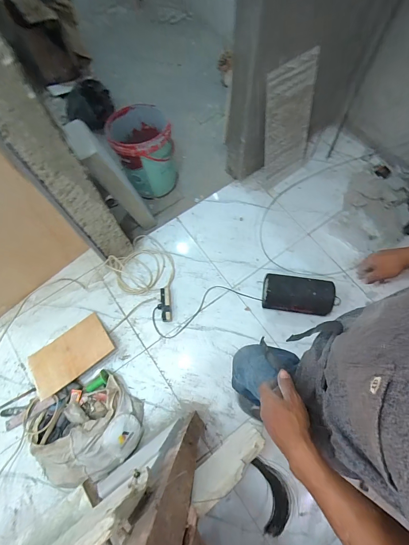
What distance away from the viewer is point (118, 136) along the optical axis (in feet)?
4.785

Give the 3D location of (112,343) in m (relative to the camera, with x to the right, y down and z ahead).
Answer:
(-0.411, 0.314, 1.277)

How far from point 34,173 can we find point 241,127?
2.788ft

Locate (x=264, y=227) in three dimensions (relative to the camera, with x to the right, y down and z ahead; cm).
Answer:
(30.9, -23.4, 147.9)

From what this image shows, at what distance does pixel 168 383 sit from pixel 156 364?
3.85 inches

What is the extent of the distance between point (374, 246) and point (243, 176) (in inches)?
31.08

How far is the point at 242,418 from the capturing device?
1.198m

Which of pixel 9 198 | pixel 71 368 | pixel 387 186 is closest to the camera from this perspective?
pixel 9 198

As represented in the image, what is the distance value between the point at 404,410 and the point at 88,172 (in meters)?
1.188

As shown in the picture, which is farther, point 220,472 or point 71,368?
point 71,368

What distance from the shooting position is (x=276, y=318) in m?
1.335

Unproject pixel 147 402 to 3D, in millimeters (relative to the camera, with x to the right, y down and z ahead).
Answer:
(-240, 551, 1212)

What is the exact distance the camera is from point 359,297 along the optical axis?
133.4 cm

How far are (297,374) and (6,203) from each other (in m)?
1.159

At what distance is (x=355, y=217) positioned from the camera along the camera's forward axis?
146.6cm

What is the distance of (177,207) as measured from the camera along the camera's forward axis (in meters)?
1.581

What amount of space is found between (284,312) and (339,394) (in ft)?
3.246

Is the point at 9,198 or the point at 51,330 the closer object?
the point at 9,198

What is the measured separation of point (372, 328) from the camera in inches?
12.91

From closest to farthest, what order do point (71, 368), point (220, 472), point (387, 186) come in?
point (220, 472) < point (71, 368) < point (387, 186)

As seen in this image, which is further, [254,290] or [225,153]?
[225,153]

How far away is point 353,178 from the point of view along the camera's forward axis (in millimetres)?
1487

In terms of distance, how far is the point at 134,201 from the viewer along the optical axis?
1.305 meters
